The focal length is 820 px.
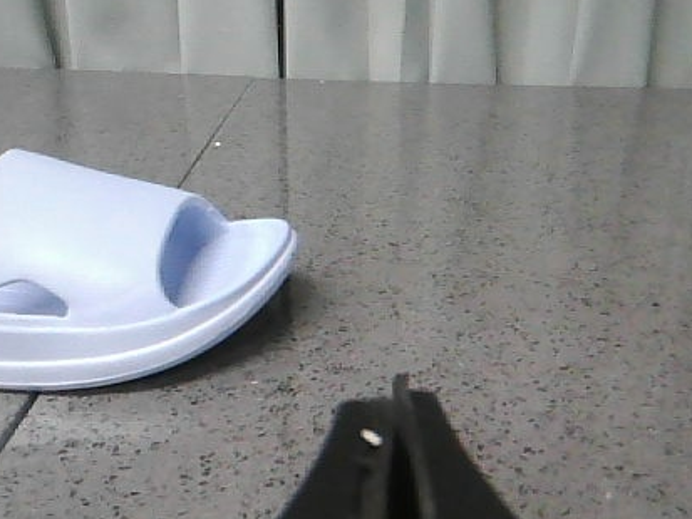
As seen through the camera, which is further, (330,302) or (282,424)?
(330,302)

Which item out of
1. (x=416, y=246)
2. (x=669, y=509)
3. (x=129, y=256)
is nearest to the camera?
(x=669, y=509)

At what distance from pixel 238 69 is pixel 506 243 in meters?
0.408

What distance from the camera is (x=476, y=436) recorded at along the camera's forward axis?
0.881 ft

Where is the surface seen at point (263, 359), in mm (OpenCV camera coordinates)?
(-31, 37, 312)

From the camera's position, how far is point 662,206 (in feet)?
1.502

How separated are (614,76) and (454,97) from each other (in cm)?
14.7

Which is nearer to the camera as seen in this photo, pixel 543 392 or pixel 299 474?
pixel 299 474

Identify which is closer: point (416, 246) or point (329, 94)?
point (416, 246)

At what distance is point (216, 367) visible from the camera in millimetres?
306

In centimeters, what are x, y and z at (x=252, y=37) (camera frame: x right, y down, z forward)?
(-8.2, -19.6, 72.5)

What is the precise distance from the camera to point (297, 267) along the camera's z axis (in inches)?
15.14

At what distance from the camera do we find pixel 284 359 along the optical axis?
312mm

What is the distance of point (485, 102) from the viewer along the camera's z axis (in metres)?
0.668

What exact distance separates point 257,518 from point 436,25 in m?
0.544

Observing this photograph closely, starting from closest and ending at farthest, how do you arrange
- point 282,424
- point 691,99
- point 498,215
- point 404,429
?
point 404,429, point 282,424, point 498,215, point 691,99

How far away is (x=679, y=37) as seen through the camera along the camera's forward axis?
698 millimetres

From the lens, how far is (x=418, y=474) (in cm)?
9.0

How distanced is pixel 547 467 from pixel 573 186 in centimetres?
26.8

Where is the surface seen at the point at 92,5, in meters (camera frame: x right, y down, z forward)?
(-0.220, -0.221, 0.724)

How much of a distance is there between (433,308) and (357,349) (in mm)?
46

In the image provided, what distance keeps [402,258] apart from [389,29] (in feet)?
1.197

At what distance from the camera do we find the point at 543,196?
18.50 inches
